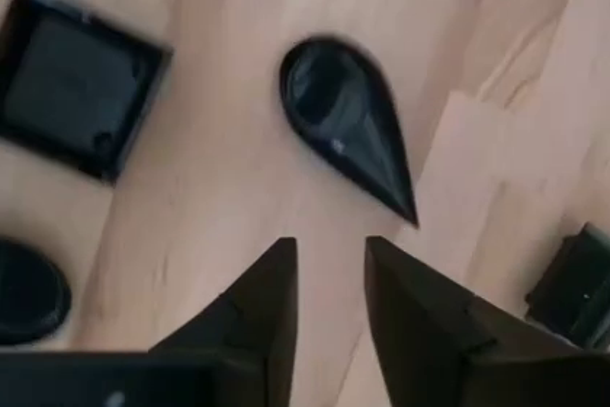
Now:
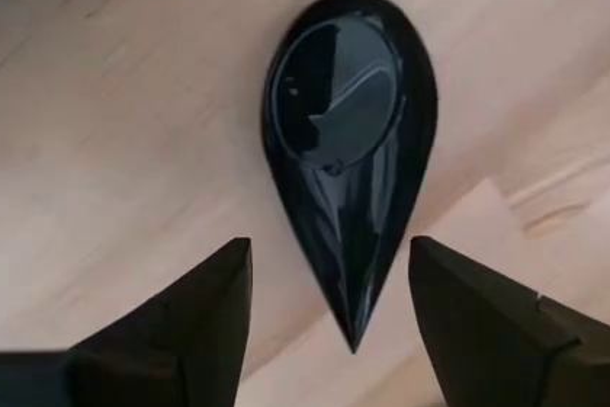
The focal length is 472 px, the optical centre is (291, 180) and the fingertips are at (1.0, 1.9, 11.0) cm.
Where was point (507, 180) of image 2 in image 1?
[468, 84]
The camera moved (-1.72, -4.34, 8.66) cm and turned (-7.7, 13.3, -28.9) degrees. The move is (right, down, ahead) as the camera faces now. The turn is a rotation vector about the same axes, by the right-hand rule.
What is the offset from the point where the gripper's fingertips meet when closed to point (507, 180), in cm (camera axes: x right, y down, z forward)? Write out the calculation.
Same point in image 1: (468, 84)
Lens distortion: small
Corrected for the turn = (468, 84) rotated by (7.7, -13.3, 28.9) degrees = (396, 95)
Shift in x = 396 − 507 = -111 px
Pixels from centre = 396 − 291 = 105 px
Depth = (focal length × move right − pixels from centre × move ahead) / shift = (472 × (-1.72) − 105 × 8.66) / (-111) = (-811.84 − 909.3) / (-111) = -1721.14 / (-111) = 15.5 cm
Right of the camera = (x − centre x) × depth / focal length = (507 − 291) × 15.5 / 472 = 7.1 cm
Down from the camera = (y − centre y) × depth / focal length = (180 − 180) × 15.5 / 472 = 0.0 cm
From the fingertips = (right, down, depth) − fingertips = (7.1, 0.0, 15.5) − (1.0, 1.9, 11.0) = (6.1, -1.9, 4.5) cm
If I closed now, would that point be between the fingertips? no
